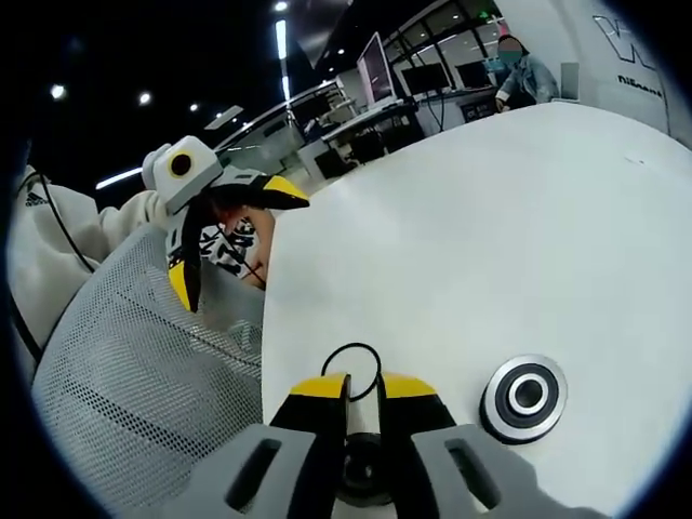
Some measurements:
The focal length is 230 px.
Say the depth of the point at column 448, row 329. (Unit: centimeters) 13.2 centimeters or so.
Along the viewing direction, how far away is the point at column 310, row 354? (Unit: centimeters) The depth is 16.7 centimeters.
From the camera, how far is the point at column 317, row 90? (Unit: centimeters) Roughly 357.7 centimeters.
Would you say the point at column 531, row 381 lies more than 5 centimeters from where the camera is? yes
